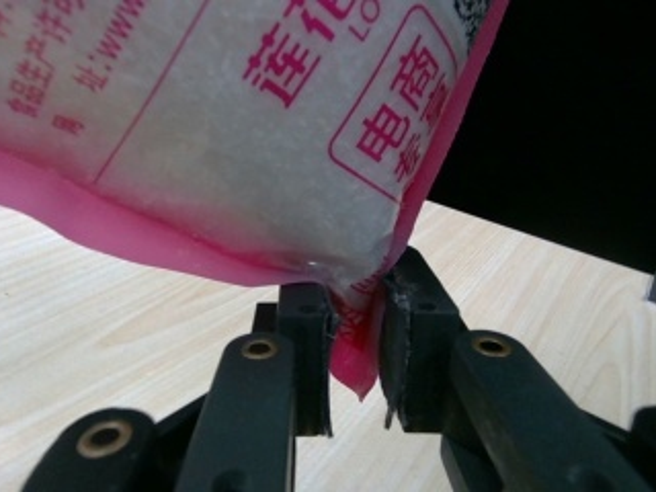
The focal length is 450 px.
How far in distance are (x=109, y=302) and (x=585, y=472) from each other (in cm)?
23.0

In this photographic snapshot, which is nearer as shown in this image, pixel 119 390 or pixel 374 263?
pixel 374 263

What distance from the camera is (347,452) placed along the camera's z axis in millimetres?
169

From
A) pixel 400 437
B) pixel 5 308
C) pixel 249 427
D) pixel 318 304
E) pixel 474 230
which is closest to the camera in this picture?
pixel 249 427

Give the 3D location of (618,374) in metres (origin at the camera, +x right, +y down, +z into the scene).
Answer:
(0.140, 0.062, 0.219)

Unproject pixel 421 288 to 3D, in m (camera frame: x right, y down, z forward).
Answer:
(0.017, 0.008, 0.085)

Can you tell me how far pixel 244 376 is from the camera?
6.5 centimetres

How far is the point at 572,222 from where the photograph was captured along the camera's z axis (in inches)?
14.57

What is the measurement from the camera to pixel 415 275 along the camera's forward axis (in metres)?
0.090

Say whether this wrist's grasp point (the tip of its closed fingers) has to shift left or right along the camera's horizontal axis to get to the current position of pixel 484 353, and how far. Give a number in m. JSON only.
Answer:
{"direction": "right", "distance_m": 0.019}

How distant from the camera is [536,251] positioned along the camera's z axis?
1.039ft

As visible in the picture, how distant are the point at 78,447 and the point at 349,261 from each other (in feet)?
0.167

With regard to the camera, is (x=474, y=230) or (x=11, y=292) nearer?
(x=11, y=292)

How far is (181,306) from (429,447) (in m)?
0.138

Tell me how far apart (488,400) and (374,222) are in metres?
0.035

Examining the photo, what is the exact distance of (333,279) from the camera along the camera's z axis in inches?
3.38

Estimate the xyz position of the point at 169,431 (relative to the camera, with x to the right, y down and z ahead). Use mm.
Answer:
(-22, 26, 62)

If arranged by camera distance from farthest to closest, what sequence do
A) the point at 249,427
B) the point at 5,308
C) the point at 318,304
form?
the point at 5,308
the point at 318,304
the point at 249,427

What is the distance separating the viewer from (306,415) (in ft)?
0.262

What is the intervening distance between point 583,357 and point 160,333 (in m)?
0.210

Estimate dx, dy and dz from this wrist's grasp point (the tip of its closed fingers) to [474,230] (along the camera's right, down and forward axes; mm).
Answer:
(103, -19, 221)

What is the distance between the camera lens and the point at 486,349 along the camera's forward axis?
7.3 cm

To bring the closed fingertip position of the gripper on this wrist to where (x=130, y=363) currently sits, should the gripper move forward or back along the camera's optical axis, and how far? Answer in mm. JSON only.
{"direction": "forward", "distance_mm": 81}

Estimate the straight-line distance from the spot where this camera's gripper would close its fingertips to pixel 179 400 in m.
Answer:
0.109

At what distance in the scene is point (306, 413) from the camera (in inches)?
3.13

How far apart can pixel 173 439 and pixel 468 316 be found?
210 millimetres
